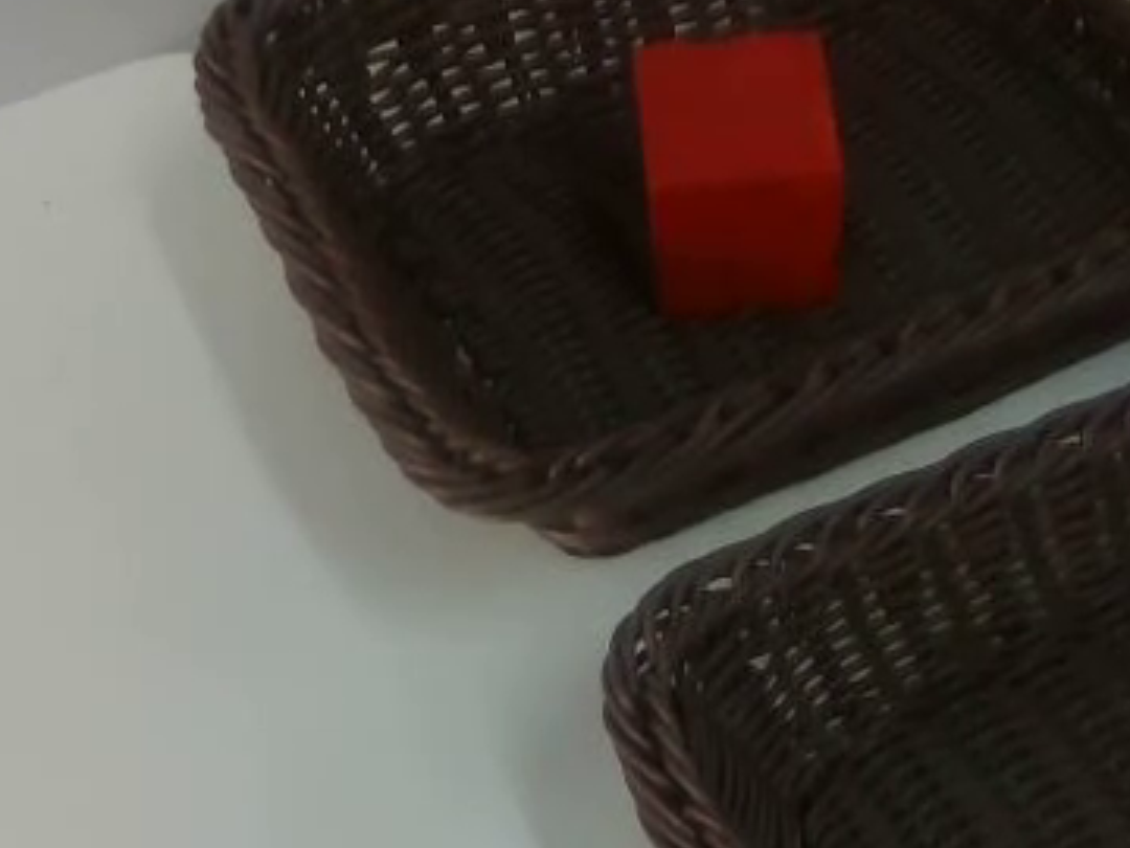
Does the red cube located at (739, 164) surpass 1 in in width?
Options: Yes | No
Yes
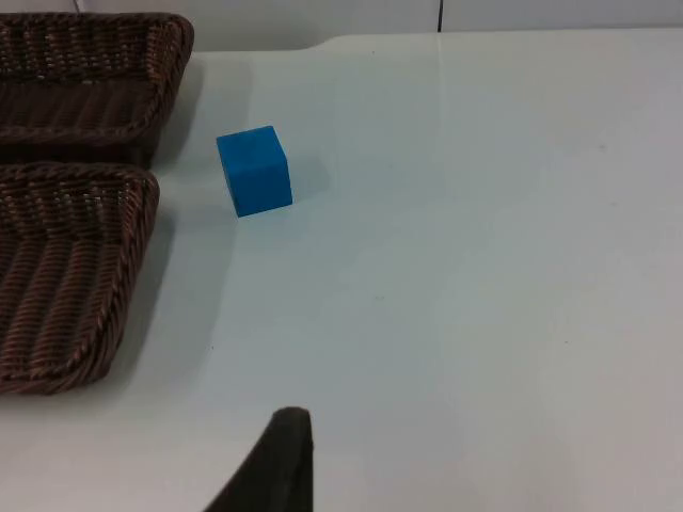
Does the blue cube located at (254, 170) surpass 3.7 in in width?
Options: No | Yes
No
